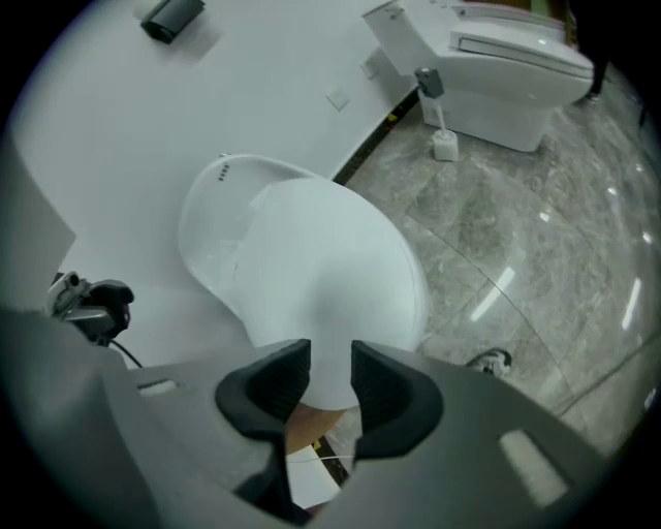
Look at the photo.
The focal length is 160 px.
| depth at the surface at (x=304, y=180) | 29 cm |
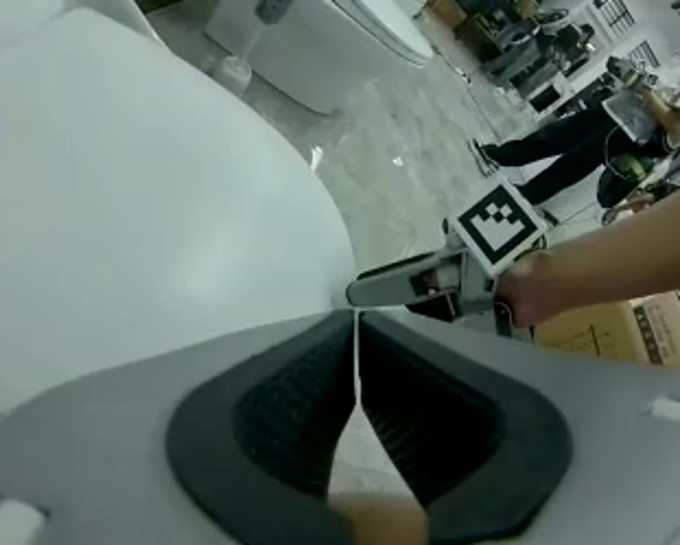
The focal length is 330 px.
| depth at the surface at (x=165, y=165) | 27 cm |
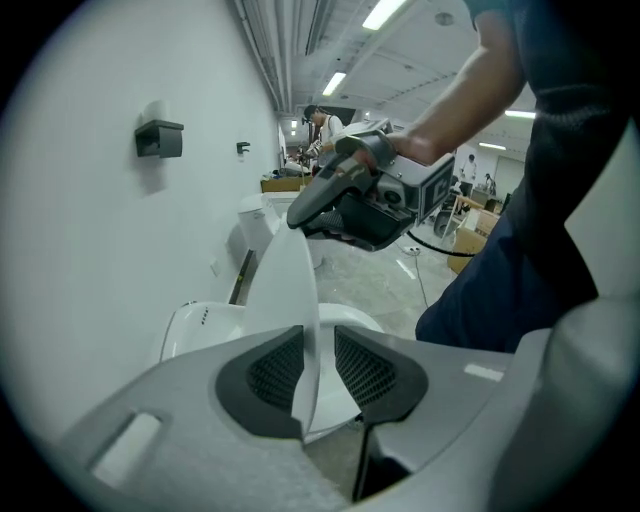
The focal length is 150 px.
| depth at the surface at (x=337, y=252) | 161 cm |
